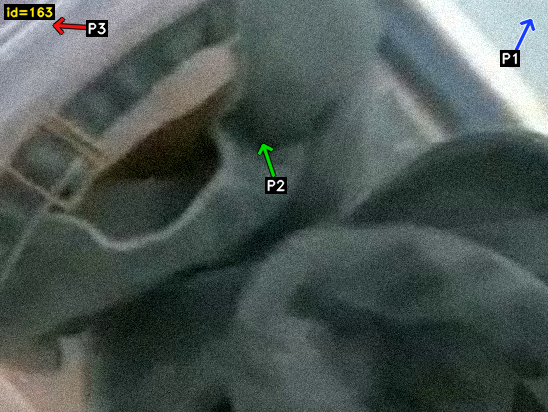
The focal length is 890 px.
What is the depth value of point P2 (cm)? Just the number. 28.1
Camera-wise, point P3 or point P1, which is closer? point P3
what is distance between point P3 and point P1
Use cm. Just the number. 17.0
